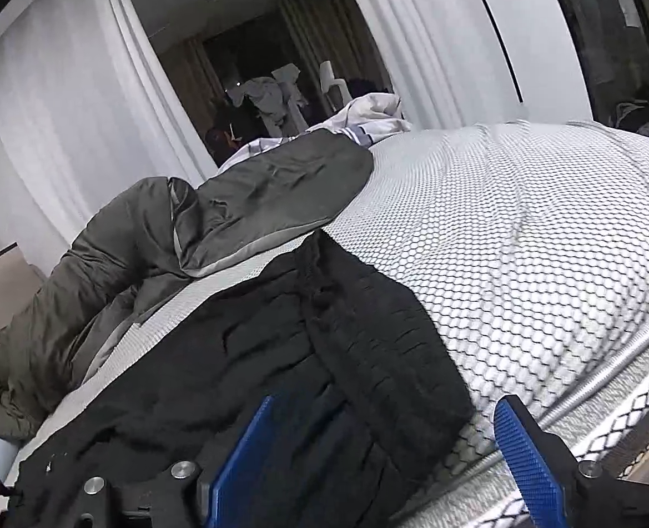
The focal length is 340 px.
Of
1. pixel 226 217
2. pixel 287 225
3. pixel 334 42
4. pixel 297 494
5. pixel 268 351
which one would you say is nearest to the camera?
pixel 297 494

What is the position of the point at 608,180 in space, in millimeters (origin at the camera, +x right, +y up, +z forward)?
(324, 114, 291)

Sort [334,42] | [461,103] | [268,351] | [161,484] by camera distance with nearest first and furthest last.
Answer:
[161,484] → [268,351] → [461,103] → [334,42]

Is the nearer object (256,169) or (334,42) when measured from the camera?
(256,169)

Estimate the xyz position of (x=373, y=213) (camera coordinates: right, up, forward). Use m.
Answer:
(0.083, 0.087, 0.579)

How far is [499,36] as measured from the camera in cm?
148.7

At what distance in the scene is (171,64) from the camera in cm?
322.1

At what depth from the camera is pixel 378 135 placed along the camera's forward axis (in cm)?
133.5

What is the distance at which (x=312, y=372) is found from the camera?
0.26m

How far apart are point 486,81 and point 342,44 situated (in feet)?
9.09

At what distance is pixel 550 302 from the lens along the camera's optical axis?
21.7cm

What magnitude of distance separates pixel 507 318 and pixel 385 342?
9.6 cm

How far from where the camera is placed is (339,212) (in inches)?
27.03

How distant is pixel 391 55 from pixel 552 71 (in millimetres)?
941

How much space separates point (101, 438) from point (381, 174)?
0.81 meters

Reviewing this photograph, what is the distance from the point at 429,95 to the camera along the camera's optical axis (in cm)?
185.9

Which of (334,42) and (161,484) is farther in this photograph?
(334,42)

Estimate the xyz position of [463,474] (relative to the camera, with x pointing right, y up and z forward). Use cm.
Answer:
(8.7, -13.6, 17.8)

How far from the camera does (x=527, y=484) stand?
6.7 cm

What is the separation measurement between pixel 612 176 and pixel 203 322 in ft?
1.98

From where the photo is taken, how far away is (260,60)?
3.70m

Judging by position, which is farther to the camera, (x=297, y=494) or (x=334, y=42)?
(x=334, y=42)

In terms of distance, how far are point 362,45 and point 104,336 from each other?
4441 millimetres
